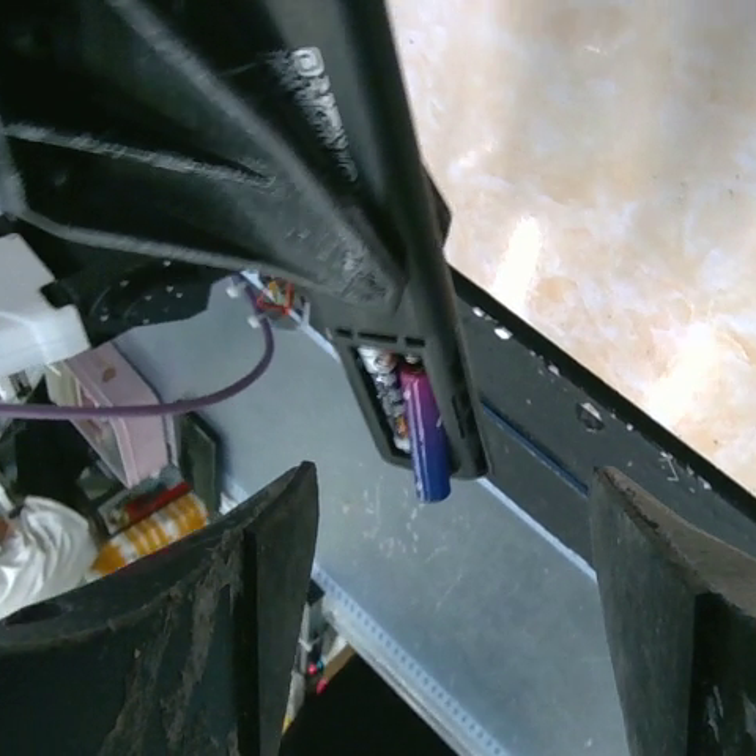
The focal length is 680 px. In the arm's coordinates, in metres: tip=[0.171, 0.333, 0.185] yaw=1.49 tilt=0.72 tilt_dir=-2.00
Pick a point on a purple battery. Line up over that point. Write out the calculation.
Purple battery: pixel (422, 408)
Going straight down, the gripper lands at: (748, 229)
Offset right in the picture ≈ -0.027 m
Offset up in the picture ≈ -0.008 m
Picture right, in the arm's axes = (cos(yaw), sin(yaw)) = (cos(1.49), sin(1.49)) = (0.081, 0.997)
Picture up, in the arm's axes = (-sin(yaw), cos(yaw)) = (-0.997, 0.081)
Move = offset right × picture right + offset up × picture up = -0.027 × (0.081, 0.997) + (-0.008) × (-0.997, 0.081) = (0.006, -0.028) m
Goal = tip + move = (0.171, 0.333) + (0.006, -0.028) = (0.177, 0.305) m
Distance to move = √(0.006² + (-0.028)²) = 0.029 m
Lined up to begin with (within 0.02 m)? 0.029 ≥ 0.02, so no
